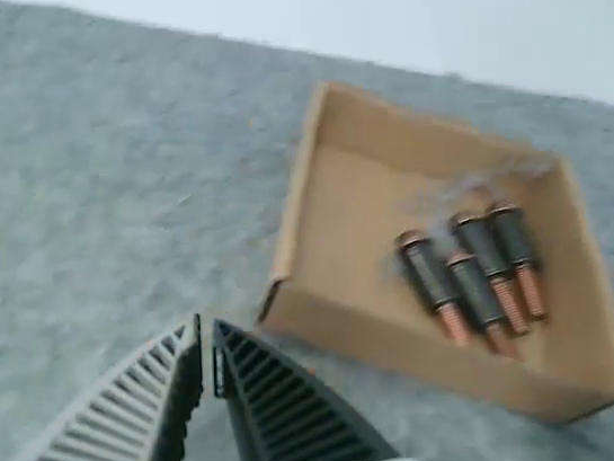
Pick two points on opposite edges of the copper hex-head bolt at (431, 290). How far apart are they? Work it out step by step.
Actual size ≈ 1.7 cm
Opposite edges: (419, 297), (449, 281)
Size in the image = √((449 - 419)² + (297 - 281)²) = 34 px
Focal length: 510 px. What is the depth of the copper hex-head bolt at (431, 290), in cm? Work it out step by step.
Distance = focal length × actual size / size in the image = 510 × 1.7 / 34 = 25.5 cm
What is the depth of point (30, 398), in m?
0.20
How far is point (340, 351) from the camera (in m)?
0.24
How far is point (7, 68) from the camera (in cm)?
30.1
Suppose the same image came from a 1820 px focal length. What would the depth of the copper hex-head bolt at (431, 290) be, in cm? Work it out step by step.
Distance = focal length × actual size / size in the image = 1820 × 1.7 / 34 = 91.0 cm
